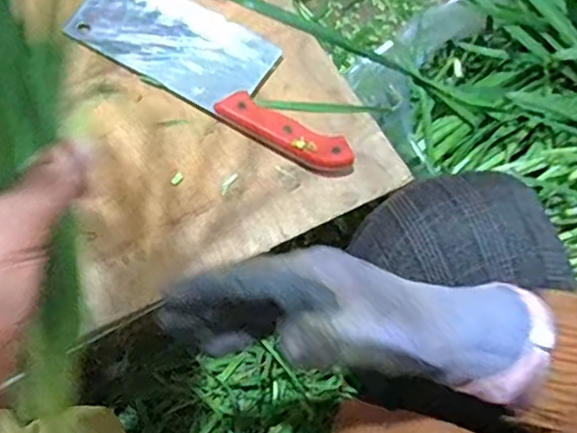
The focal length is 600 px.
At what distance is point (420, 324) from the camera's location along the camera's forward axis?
0.319 m

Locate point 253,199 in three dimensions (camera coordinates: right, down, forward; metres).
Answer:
(-0.033, -0.014, 0.527)

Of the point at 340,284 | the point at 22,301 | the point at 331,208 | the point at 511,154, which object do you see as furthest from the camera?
the point at 511,154

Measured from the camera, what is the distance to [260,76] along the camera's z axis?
1.847ft

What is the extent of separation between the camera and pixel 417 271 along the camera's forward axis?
0.429 meters

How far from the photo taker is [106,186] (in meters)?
0.504

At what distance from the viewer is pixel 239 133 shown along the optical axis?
21.37 inches

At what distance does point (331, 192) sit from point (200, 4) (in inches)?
8.95

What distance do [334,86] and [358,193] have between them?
4.10 inches

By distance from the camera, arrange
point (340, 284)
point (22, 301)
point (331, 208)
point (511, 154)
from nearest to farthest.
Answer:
point (22, 301)
point (340, 284)
point (331, 208)
point (511, 154)

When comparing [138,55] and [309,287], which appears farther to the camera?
[138,55]

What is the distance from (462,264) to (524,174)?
0.188 metres

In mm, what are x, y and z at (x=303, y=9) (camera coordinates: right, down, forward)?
(13, -343, 1065)

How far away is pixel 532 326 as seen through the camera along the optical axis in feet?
1.129

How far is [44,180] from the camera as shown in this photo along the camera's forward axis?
23.1cm

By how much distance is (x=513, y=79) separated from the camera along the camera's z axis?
0.665m

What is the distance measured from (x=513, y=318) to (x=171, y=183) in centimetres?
28.9

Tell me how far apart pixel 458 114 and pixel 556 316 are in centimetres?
30.6

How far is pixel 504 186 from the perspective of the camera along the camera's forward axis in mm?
445

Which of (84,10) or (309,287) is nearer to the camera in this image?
(309,287)

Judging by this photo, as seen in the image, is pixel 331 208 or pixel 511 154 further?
pixel 511 154

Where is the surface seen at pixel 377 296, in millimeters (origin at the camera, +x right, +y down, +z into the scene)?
(41, 40, 315)

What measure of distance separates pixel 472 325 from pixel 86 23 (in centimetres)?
43.6
